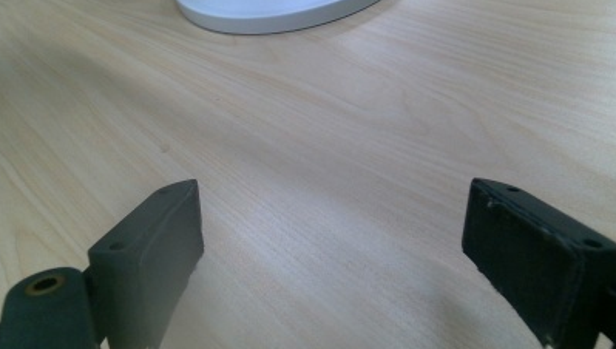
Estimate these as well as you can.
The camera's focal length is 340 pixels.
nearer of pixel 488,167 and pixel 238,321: pixel 238,321
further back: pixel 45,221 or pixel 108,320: pixel 45,221
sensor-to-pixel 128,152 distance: 186 millimetres
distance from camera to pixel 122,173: 177 millimetres
